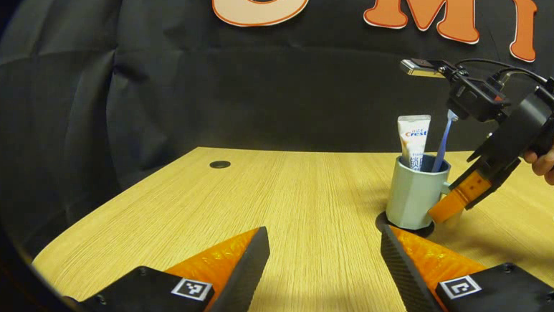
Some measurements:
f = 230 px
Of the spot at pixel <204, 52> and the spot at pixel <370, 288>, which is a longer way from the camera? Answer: the spot at pixel <204, 52>
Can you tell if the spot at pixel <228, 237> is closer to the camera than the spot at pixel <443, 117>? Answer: yep
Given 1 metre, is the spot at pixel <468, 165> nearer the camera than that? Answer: yep
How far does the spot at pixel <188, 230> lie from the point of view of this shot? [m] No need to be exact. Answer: 0.35 metres
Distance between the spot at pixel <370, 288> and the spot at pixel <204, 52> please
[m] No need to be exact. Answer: 0.69 metres
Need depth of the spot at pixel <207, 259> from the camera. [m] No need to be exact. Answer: 0.11 metres
